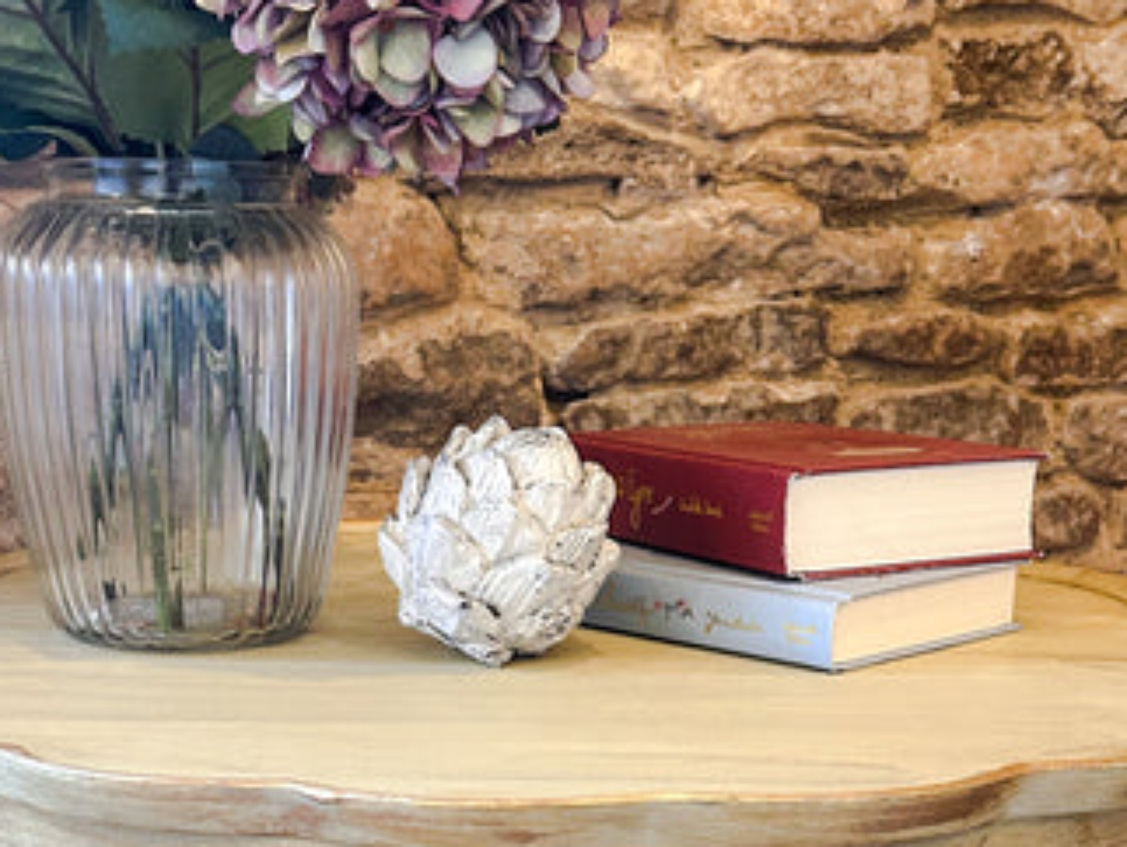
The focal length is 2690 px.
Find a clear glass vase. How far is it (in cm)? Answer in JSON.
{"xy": [176, 397], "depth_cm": 107.7}
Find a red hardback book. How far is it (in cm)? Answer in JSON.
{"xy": [817, 495], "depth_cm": 109.8}
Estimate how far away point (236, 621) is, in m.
1.124
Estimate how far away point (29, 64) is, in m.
1.059
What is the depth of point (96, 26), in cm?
105.4
